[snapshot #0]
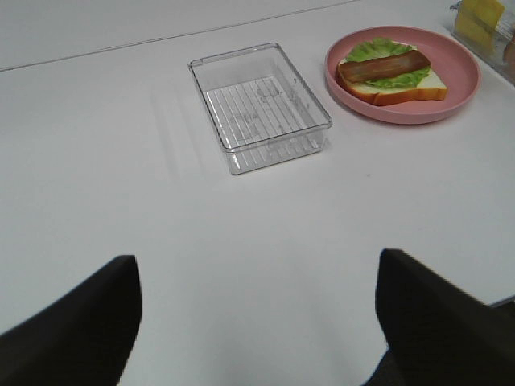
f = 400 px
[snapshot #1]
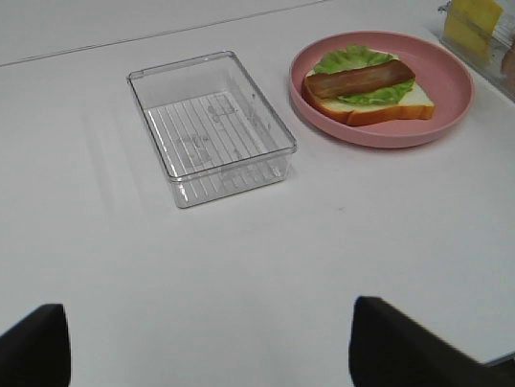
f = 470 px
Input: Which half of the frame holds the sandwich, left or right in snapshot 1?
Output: Right
